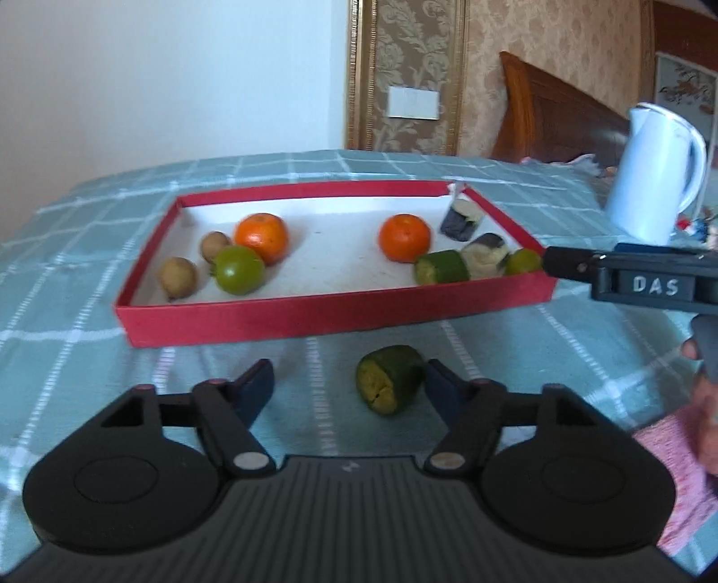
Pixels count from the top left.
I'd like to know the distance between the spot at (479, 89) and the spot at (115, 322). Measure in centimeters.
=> 122.9 cm
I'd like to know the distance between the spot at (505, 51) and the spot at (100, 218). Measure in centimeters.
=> 131.8 cm
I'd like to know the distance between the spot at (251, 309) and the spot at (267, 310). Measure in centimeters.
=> 0.9 cm
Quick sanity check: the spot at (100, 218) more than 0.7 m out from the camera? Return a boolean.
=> false
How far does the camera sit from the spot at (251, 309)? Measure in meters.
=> 0.177 m
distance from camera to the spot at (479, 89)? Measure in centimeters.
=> 97.6 cm
